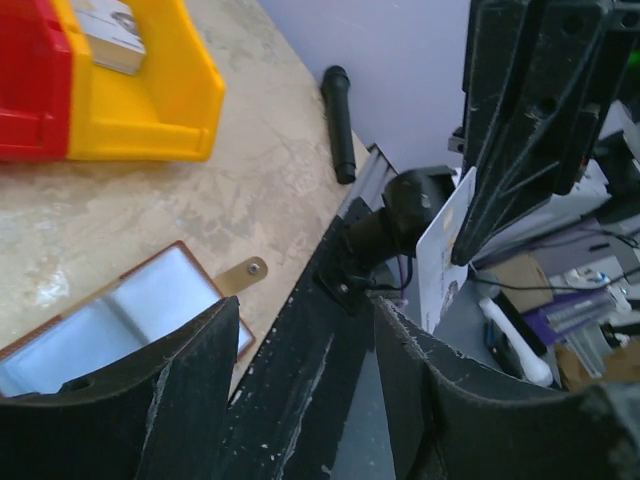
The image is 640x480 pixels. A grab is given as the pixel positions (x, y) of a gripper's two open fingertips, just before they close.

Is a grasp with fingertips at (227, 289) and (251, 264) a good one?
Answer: Yes

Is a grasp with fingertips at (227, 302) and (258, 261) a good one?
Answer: Yes

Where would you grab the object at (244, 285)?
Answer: [[217, 253], [263, 298]]

